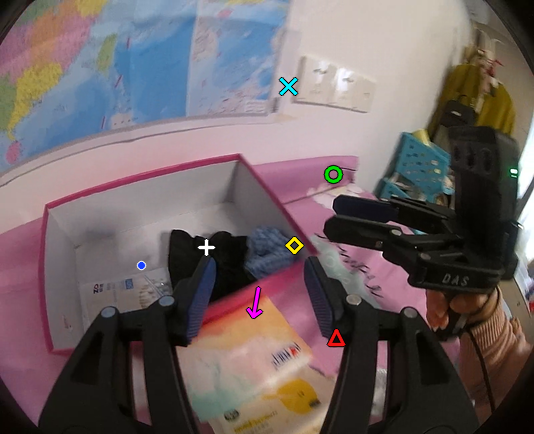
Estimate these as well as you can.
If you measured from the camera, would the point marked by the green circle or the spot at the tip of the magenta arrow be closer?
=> The spot at the tip of the magenta arrow.
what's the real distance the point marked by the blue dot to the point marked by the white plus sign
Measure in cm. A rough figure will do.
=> ~10 cm.
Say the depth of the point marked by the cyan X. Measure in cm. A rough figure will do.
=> ~29 cm.
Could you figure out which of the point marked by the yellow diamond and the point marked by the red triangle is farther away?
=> The point marked by the yellow diamond.
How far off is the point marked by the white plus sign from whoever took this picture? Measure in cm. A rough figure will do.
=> ~23 cm.
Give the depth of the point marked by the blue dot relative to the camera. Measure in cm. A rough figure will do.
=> ~23 cm.
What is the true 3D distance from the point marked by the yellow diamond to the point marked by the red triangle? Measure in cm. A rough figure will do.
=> ~16 cm.
